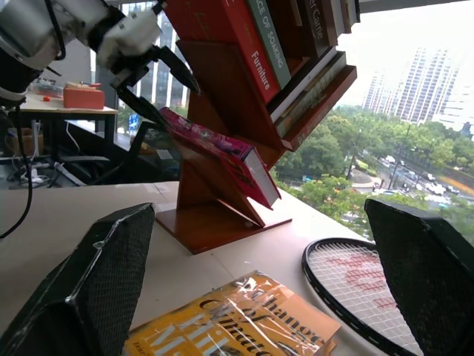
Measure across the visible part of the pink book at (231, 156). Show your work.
Actual span ≈ 20.7 cm
Opposite edges: (186, 119), (280, 196)
Span in the image = √((280 − 186)² + (196 − 119)²) = 122 px
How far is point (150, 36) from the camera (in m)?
0.37
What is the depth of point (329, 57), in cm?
56.1
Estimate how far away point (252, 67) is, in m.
0.46
